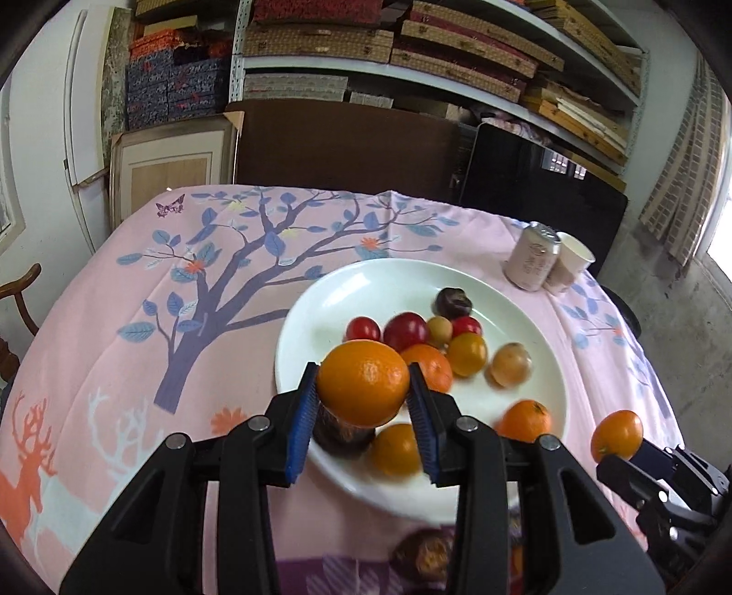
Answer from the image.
Prompt: please estimate depth for pixel (576,316)
Give it in cm. Answer in JSON.
Response: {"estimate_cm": 33.3}

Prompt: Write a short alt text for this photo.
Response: A black gripper holds an orange fruit above a white plate of assorted fruit on a patterned table.

Prompt: Checking: how far is pixel (406,229) from my camera right now, in cm? Answer in JSON.
Response: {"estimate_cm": 41.5}

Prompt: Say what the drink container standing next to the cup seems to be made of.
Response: Metal, probably aluminium

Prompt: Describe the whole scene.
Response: A gripper with dark fingers holds an orange fruit over a round white plate of mixed fruit, and a second gripper at the right holds another orange fruit. The table is covered with a pink cloth printed with a tree and deer, and a drink can and a cup stand near its far edge. Behind it are a dark screen, a picture frame and shelves stacked with patterned boxes.

Prompt: Could you estimate how far the white paper cup @ (571,262) is from the camera, in cm? Answer in JSON.
Response: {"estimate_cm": 32.0}

